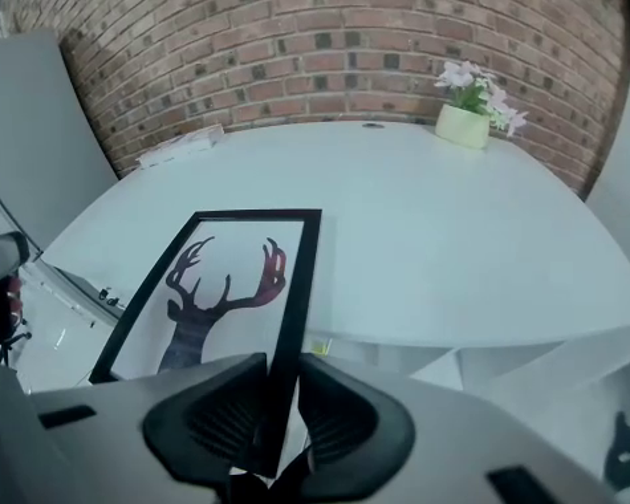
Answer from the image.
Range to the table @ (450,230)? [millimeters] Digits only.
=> 204
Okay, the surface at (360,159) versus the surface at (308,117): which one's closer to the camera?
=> surface at (360,159)
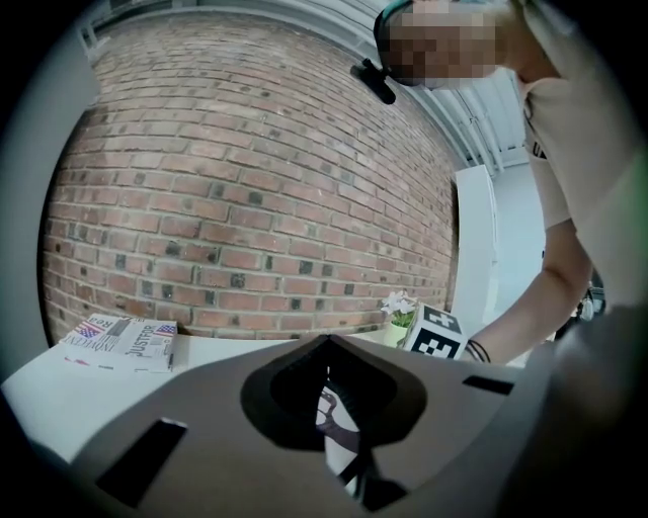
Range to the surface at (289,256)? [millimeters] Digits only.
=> 449
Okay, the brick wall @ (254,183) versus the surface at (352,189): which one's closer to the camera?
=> brick wall @ (254,183)
